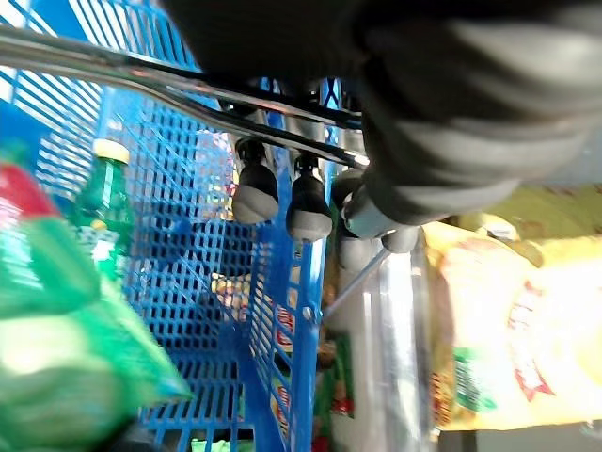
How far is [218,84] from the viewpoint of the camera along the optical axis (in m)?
0.088

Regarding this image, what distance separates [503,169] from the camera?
2.39 inches

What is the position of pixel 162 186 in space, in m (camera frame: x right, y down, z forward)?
(-0.194, -0.075, 0.396)

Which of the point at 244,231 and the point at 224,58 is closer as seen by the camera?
the point at 224,58

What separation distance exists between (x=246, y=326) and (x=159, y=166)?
0.248 meters

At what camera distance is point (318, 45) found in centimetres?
6.3

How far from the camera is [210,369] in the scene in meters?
0.371

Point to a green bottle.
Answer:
(102, 193)

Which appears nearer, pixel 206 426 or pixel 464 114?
pixel 464 114

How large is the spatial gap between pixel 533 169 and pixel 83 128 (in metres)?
0.355

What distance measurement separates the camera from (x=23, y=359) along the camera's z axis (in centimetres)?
10.4

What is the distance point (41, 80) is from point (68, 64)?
0.218m

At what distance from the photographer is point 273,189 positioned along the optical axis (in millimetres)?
124

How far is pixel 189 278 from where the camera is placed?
40.6 centimetres

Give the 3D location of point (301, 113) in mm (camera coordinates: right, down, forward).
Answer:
(-2, -45, 102)

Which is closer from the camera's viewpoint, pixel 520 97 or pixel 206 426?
pixel 520 97

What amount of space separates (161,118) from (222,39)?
381 mm

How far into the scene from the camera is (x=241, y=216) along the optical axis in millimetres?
122
